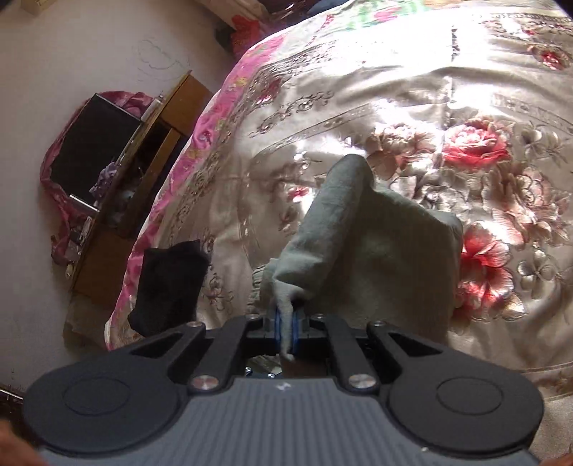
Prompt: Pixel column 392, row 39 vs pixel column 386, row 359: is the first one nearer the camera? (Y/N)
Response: N

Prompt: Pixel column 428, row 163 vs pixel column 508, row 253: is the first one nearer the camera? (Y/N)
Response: N

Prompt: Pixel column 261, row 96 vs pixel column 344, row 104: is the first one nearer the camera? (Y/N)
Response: N

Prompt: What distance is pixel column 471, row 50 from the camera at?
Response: roughly 0.289 meters

